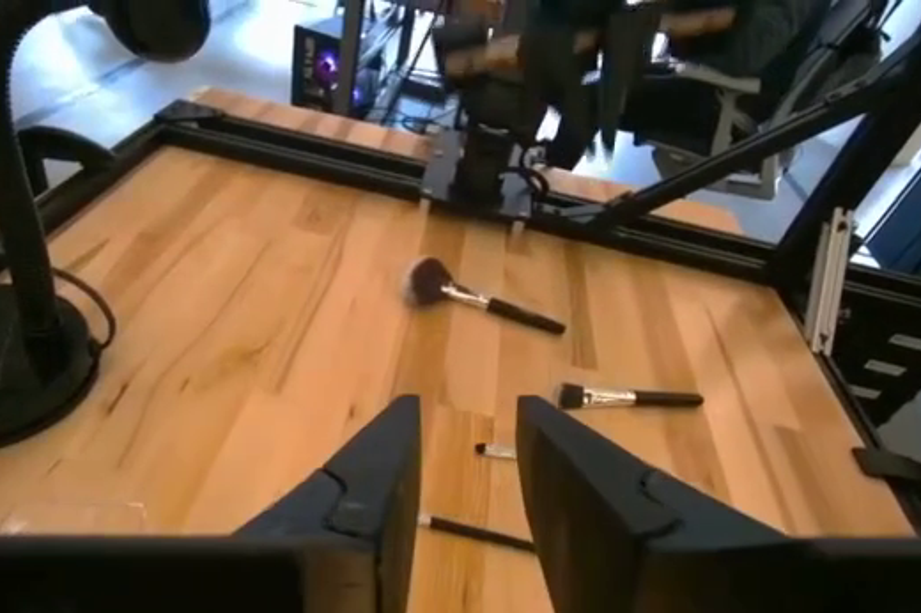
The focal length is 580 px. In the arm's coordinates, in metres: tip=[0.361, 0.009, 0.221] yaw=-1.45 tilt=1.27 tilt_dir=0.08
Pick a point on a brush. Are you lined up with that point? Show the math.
Brush: pixel (429, 284)
Where the gripper would land if lowered straight down: below the picture
Offset right in the picture ≈ 0.026 m
Offset up in the picture ≈ 0.367 m
Picture right, in the arm's axes = (cos(yaw), sin(yaw)) = (cos(-1.45), sin(-1.45)) = (0.121, -0.993)
Picture up, in the arm's axes = (-sin(yaw), cos(yaw)) = (0.993, 0.121)
Move = offset right × picture right + offset up × picture up = 0.026 × (0.121, -0.993) + 0.367 × (0.993, 0.121) = (0.368, 0.019) m
New position = tip + move = (0.361, 0.009) + (0.368, 0.019) = (0.729, 0.028) m
Length of the move = √(0.368² + 0.019²) = 0.368 m
Lined up (within 0.02 m)? 0.368 ≥ 0.02, so no
